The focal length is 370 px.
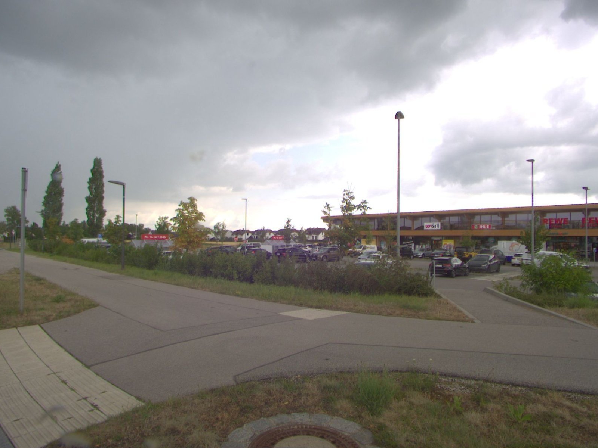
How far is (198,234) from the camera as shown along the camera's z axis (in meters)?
23.8

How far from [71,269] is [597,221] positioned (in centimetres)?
6102

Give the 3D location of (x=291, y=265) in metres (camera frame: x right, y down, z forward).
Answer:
(-0.33, 1.69, 15.39)

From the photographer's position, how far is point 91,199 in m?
71.2

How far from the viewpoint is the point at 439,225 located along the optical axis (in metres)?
66.1

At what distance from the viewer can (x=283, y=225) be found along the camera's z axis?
4681 centimetres

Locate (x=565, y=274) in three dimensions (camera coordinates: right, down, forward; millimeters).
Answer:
(8141, 1500, 11524)

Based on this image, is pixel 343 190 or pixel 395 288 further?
pixel 343 190

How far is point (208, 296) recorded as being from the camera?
9217 millimetres

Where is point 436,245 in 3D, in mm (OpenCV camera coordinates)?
(27804, 4106, 75301)

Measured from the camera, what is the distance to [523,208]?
62401mm

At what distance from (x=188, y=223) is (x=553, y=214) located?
203ft

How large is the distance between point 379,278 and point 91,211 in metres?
73.8

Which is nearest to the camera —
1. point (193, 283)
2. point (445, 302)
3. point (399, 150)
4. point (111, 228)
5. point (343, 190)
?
point (445, 302)

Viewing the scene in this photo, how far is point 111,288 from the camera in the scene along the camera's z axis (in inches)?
410

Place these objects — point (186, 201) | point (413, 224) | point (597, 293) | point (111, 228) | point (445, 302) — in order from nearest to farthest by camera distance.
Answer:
point (445, 302), point (597, 293), point (186, 201), point (111, 228), point (413, 224)

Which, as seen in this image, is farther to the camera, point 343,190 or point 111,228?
point 111,228

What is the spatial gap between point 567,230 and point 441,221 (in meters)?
23.5

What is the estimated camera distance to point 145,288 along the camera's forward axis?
10.6 m

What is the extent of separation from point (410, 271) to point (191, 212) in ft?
55.9

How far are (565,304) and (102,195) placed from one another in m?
78.2

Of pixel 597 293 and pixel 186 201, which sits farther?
pixel 186 201

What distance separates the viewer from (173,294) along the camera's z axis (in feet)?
30.7
